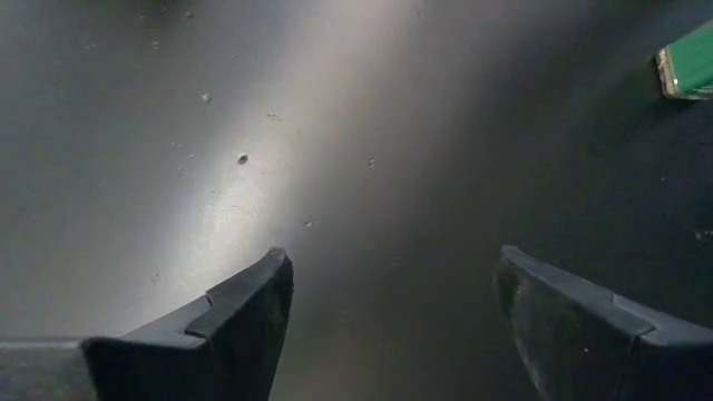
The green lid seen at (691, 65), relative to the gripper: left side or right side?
right
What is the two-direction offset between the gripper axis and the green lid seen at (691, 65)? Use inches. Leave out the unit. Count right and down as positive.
(9.3, -2.4)
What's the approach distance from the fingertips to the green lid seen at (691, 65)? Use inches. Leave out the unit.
7.5
